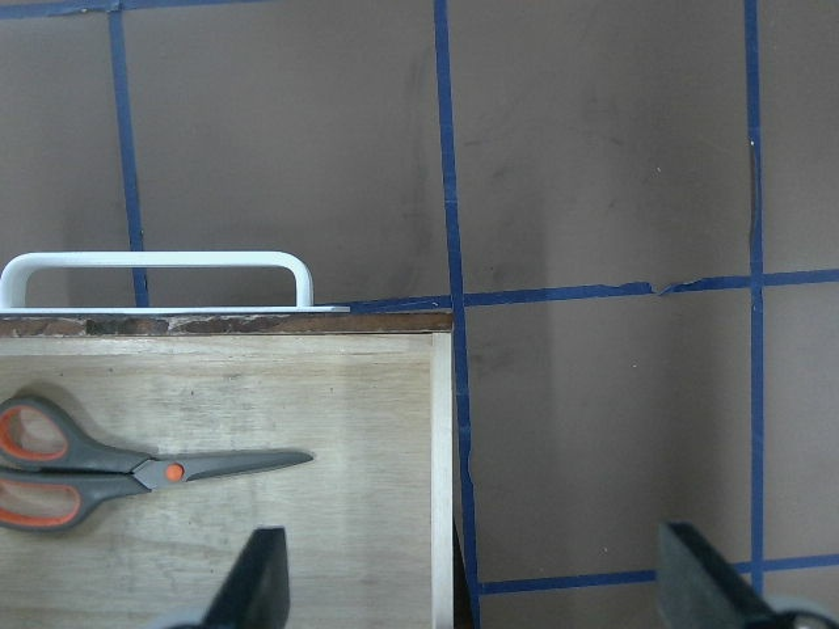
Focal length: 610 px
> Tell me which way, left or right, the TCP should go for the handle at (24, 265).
Left.
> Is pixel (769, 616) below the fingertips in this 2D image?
Yes.
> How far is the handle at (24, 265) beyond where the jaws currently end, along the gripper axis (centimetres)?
About 17.5 centimetres.
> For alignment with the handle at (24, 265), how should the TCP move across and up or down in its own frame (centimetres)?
22.8 centimetres to the left and 7.0 centimetres up.
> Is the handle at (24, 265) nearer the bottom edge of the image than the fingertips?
No.
